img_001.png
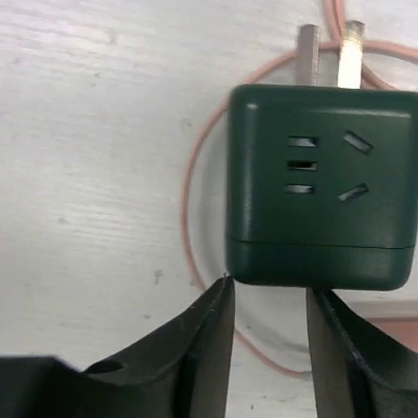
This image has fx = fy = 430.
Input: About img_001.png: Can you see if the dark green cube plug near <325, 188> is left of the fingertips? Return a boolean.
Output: False
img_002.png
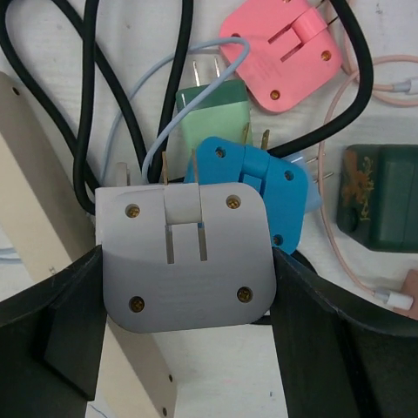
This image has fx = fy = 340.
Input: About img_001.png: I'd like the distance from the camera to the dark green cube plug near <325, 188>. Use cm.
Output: 11.6cm.
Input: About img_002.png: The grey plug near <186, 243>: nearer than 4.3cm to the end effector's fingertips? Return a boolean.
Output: True
